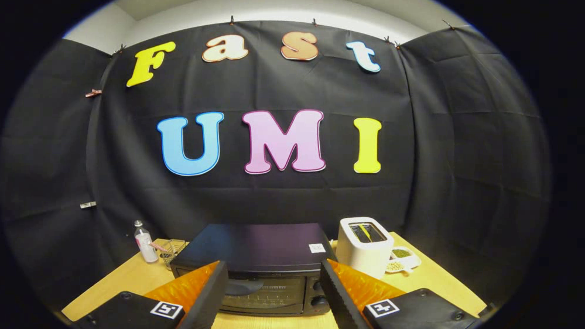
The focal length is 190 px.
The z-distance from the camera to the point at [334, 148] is 86.4 centimeters.
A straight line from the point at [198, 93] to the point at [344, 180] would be 81.6 centimeters long.
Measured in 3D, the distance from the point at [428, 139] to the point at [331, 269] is 116.0 centimeters.
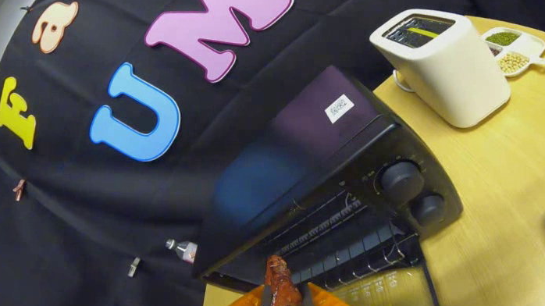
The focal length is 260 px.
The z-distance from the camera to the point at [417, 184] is 17.8 centimeters.
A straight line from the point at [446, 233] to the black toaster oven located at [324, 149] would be 20.5 centimeters long.
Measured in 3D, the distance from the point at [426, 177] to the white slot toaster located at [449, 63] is 17.7 centimeters.
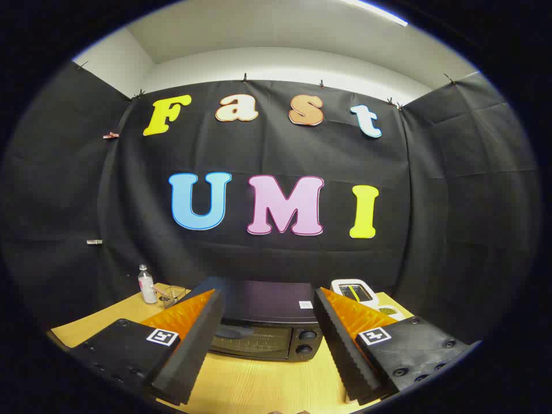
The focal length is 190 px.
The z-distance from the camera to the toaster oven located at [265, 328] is 28.5 centimeters.
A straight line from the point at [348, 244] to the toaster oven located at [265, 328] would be 70.0 centimeters long.
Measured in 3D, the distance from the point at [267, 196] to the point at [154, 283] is 80.3 centimeters.
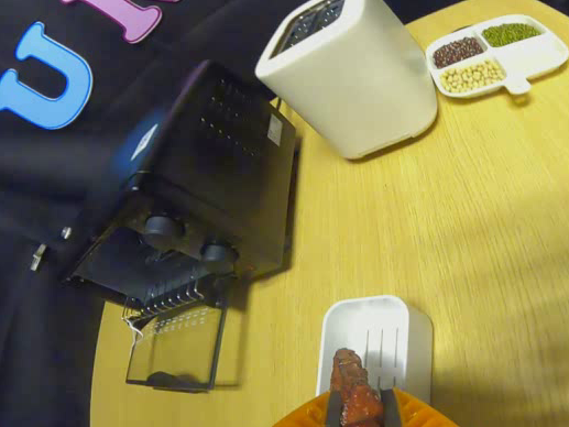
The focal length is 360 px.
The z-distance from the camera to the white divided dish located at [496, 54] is 30.9 centimeters.
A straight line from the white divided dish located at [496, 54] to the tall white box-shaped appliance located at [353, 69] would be 17.4 centimeters long.
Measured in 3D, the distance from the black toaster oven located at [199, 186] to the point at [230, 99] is 16.2 centimeters.
